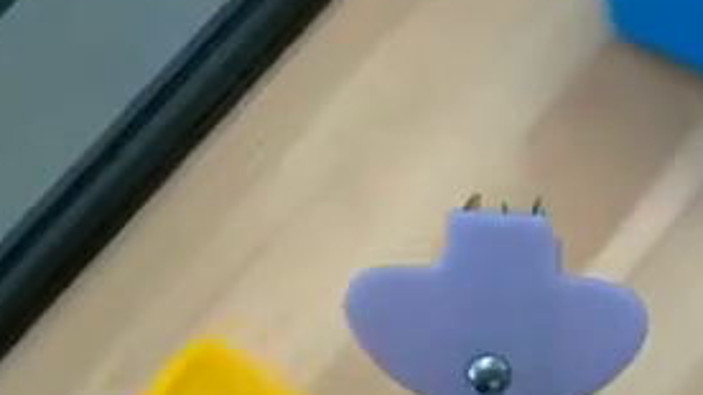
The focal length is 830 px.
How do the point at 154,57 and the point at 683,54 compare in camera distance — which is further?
the point at 154,57

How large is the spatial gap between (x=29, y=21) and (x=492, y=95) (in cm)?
145.1

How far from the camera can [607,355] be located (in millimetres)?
91

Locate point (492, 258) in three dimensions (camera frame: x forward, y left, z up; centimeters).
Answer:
(9.3, -1.6, -0.7)

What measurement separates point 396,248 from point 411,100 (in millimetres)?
59

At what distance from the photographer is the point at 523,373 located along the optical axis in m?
0.092

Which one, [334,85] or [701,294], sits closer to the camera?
[701,294]

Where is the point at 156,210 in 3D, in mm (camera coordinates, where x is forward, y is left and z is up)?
(311, 72, -5)

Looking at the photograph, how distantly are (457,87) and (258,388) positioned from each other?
0.137 m

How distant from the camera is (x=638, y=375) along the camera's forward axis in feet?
0.787

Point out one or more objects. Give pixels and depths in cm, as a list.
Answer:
- lavender staple remover [487, 340]: 9.2 cm

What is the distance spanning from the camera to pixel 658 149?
27.4 cm

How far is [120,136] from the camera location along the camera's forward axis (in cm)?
31.5

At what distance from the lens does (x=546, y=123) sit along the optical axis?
0.948 ft

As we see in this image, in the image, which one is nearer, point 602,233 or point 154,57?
point 602,233

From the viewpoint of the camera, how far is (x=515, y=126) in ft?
0.955

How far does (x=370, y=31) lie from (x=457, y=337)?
24.6 cm

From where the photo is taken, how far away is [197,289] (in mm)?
291
